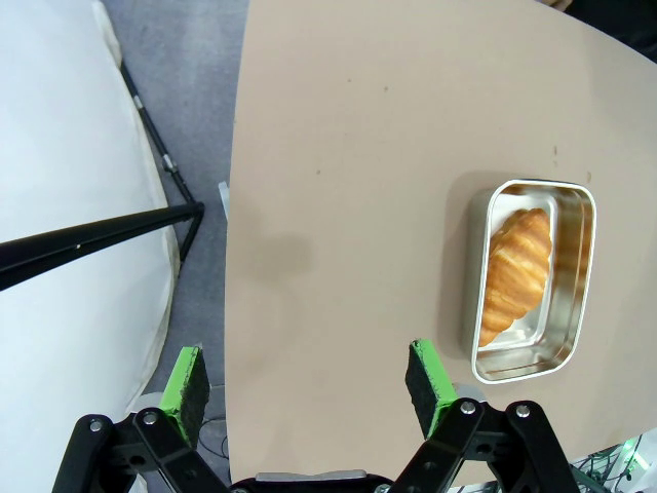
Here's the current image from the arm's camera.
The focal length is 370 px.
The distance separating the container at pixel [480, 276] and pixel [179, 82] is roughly 1179 mm.
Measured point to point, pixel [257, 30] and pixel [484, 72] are 216 mm apart.
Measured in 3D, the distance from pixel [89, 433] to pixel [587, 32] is 533 mm.
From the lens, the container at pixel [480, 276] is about 305 mm away.
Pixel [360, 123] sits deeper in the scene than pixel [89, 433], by 231 mm.
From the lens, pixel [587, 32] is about 298 mm away.
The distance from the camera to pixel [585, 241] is 295 mm.
